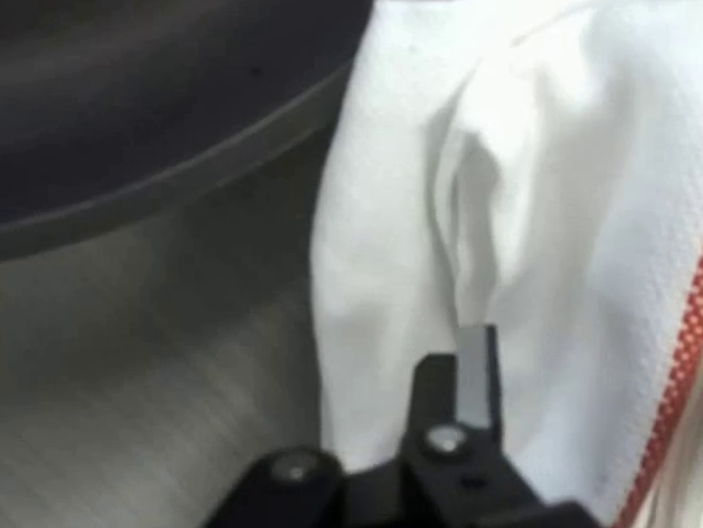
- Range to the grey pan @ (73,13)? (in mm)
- Along the camera's viewing axis, the grey pan @ (73,13) is 223 mm out.
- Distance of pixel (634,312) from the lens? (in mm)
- The distance from the camera to pixel (634,312) is 152 mm.
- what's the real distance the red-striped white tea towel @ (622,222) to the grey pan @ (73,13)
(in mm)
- The vector from the red-striped white tea towel @ (622,222) to the grey pan @ (73,13) has a length of 135 mm.
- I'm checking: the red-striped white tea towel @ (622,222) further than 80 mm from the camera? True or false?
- true
